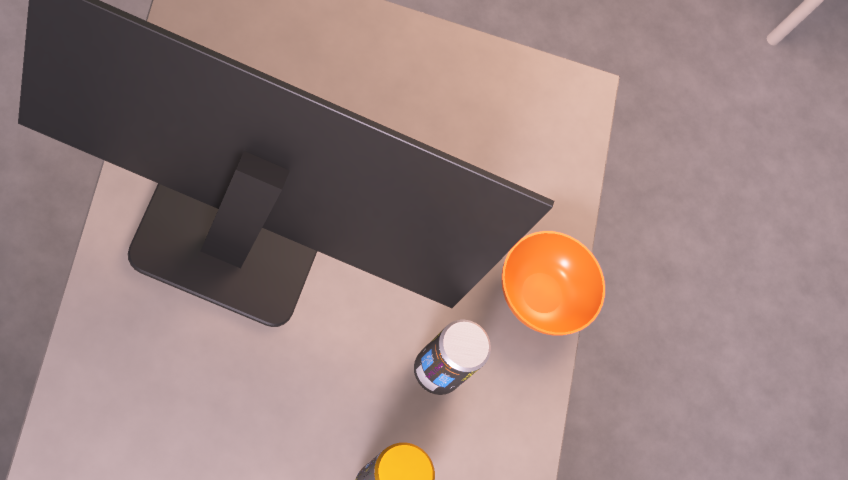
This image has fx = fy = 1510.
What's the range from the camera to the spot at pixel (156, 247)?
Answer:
Approximately 1.89 m.
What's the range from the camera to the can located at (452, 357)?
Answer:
Approximately 1.83 m.
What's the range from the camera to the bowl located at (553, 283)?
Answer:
Approximately 2.03 m.
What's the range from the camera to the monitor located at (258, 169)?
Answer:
Approximately 1.67 m.
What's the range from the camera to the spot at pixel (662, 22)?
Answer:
Approximately 3.25 m.
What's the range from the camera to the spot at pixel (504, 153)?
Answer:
Approximately 2.08 m.
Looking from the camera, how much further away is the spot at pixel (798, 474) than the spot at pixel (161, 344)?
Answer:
Approximately 1.11 m.
